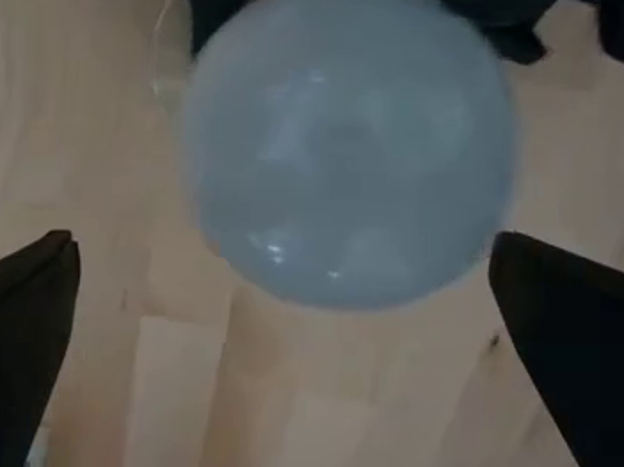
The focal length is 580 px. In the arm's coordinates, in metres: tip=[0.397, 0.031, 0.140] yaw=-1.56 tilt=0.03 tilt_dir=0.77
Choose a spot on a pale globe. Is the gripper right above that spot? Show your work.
Pale globe: at (345, 142)
Where the gripper would land: (287, 256)
Offset right in the picture ≈ 0.009 m
Offset up in the picture ≈ 0.025 m
Picture right, in the arm's axes = (cos(yaw), sin(yaw)) = (cos(-1.56), sin(-1.56)) = (0.011, -1.000)
Picture up, in the arm's axes = (-sin(yaw), cos(yaw)) = (1.000, 0.011)
Move = offset right * picture right + offset up * picture up = 0.009 * (0.011, -1.000) + 0.025 * (1.000, 0.011) = (0.025, -0.009) m
Target = tip + move = (0.397, 0.031) + (0.025, -0.009) = (0.422, 0.022) m
Distance to move = sqrt(0.025^2 + (-0.009)^2) = 0.027 m
Lined up (within 0.02 m)? 0.027 >= 0.02, so no
